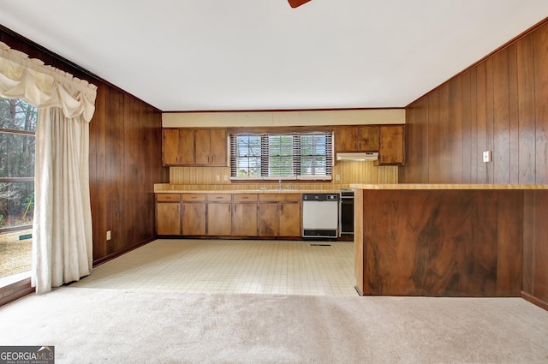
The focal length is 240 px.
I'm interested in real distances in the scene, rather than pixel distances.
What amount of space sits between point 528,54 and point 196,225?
15.7 feet

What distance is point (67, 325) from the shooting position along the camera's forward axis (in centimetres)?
174

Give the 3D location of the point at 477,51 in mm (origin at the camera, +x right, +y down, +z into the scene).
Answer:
(2098, -1343, 2428)

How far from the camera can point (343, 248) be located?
381 cm

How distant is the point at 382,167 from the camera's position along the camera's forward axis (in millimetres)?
4805

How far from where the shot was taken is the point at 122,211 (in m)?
3.50

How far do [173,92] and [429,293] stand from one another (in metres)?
4.13

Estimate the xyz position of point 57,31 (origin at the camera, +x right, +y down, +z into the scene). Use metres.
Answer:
(-1.93, -1.34, 2.10)

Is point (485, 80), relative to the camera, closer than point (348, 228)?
Yes

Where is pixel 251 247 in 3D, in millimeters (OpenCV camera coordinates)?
(-373, 1083, 3865)

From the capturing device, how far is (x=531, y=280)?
2.07 meters

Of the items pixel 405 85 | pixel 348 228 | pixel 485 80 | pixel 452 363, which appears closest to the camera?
pixel 452 363

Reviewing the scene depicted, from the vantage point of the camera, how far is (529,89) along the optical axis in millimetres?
2062

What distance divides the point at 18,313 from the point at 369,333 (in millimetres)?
2753

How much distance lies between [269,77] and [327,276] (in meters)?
2.57

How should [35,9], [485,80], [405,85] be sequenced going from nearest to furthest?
[35,9] < [485,80] < [405,85]

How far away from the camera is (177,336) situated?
1620mm

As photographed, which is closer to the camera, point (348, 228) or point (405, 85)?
point (405, 85)

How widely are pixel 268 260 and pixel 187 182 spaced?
2.70 metres

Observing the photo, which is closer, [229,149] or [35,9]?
[35,9]

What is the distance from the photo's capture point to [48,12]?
1.86 meters

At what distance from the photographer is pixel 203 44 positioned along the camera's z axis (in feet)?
7.59

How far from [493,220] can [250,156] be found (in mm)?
3790
